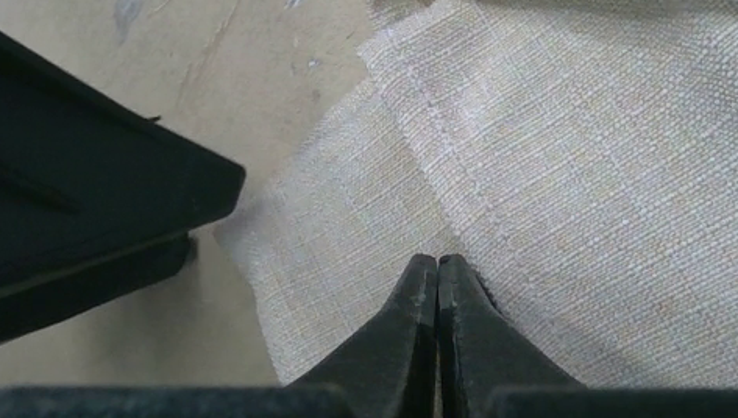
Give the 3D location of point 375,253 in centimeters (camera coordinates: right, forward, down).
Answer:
(0.2, 15.9, 1.0)

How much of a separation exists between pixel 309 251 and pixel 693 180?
9.1cm

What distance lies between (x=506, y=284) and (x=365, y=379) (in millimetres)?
62

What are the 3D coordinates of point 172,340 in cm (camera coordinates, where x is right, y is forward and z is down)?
(-6.0, 21.8, 4.1)

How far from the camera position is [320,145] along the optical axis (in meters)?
0.172

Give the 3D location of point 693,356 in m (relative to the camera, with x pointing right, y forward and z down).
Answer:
(0.058, 0.116, 0.026)

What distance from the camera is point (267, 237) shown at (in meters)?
0.178

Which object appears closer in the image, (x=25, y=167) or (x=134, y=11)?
(x=25, y=167)

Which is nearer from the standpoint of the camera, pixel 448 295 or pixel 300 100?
pixel 448 295

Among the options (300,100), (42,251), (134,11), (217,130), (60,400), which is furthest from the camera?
(134,11)

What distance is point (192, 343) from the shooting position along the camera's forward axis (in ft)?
0.695

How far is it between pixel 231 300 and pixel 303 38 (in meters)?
0.078

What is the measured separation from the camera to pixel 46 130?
0.141 metres

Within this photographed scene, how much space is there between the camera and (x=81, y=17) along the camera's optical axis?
0.880ft

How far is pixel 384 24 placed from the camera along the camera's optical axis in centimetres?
15.3

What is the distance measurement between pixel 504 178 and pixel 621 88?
0.095ft

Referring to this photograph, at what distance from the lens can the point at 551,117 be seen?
0.433 ft

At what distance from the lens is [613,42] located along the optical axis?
12.3 centimetres

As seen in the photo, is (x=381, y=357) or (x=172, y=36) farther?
(x=172, y=36)

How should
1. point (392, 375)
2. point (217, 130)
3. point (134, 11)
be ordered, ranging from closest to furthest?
1. point (392, 375)
2. point (217, 130)
3. point (134, 11)

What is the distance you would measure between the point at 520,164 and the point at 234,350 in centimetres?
10.6

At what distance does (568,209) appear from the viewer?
130mm

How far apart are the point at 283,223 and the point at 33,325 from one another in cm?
7.2
